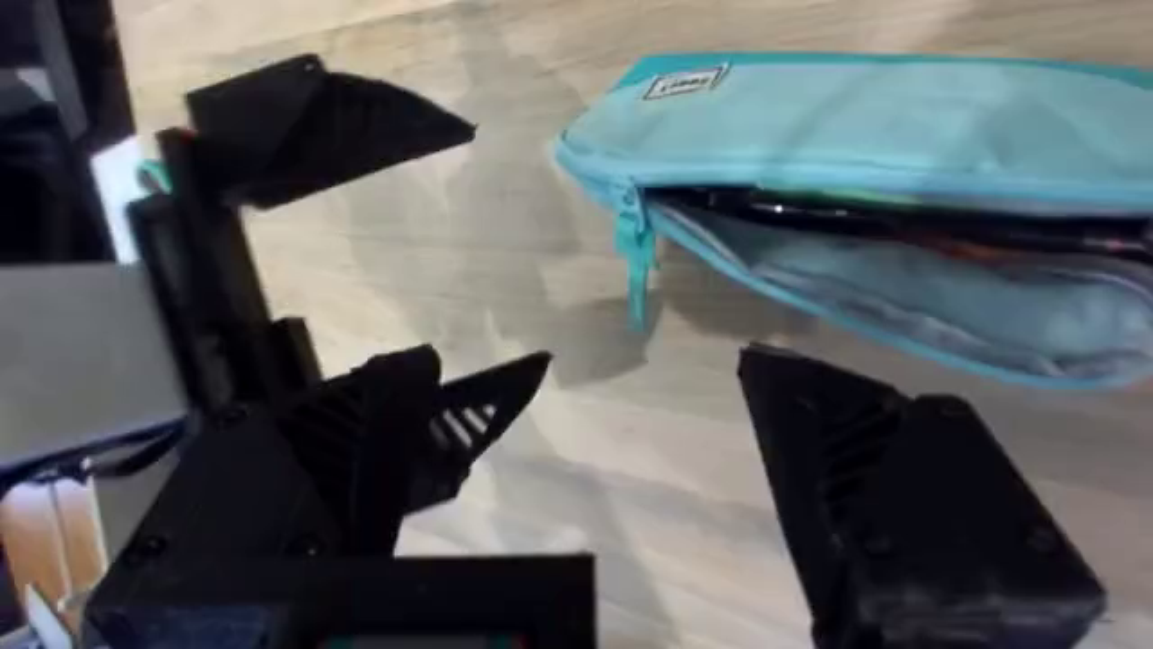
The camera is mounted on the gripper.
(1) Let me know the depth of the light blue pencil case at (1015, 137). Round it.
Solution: The camera is 19 cm from the light blue pencil case at (1015, 137).
